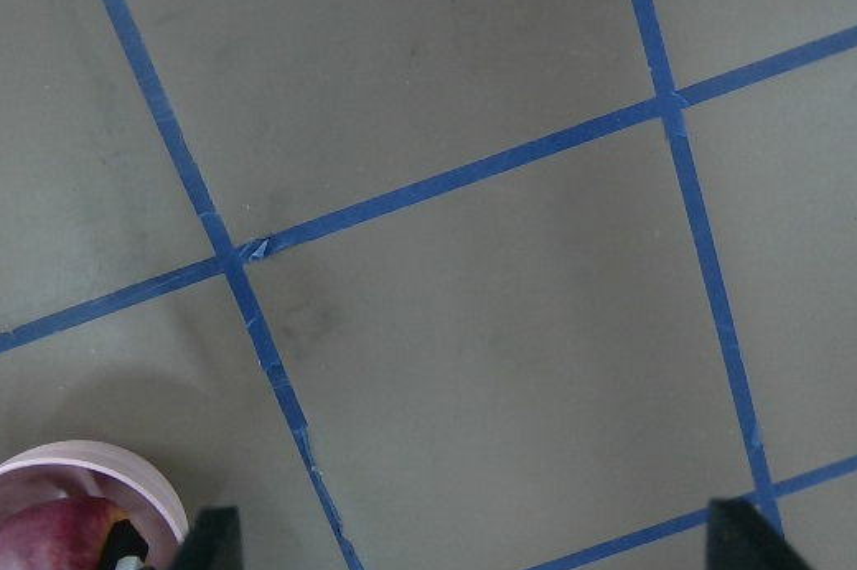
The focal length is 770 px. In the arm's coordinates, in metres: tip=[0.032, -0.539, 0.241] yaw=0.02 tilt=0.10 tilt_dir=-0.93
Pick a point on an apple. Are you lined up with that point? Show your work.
Apple: at (33, 569)
Spot straight below the gripper: (411, 274)
Error right in the image ≈ -0.170 m
Error up in the image ≈ -0.107 m
Image right, in the arm's axes = (cos(yaw), sin(yaw)) = (cos(0.02), sin(0.02)) = (1.000, 0.020)
Image up, in the arm's axes = (-sin(yaw), cos(yaw)) = (-0.020, 1.000)
Move = error right × image right + error up × image up = -0.170 × (1.000, 0.020) + (-0.107) × (-0.020, 1.000) = (-0.168, -0.110) m
Goal = tip + move = (0.032, -0.539) + (-0.168, -0.110) = (-0.136, -0.649) m
Length of the move = √((-0.168)² + (-0.110)²) = 0.201 m
Lined up (within 0.02 m)? 0.201 ≥ 0.02, so no
